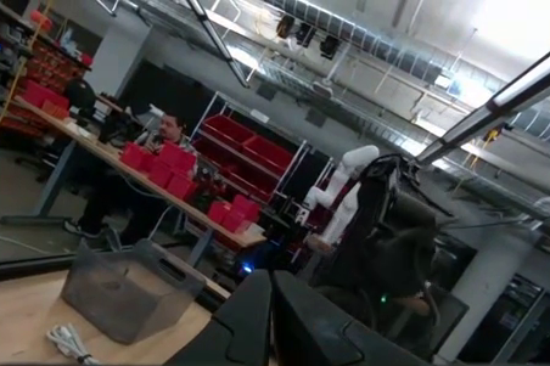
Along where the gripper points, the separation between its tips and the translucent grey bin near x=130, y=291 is 34.2 centimeters.
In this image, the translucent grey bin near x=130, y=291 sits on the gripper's left.
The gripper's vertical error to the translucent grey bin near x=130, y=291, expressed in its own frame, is 19.6 centimeters down.
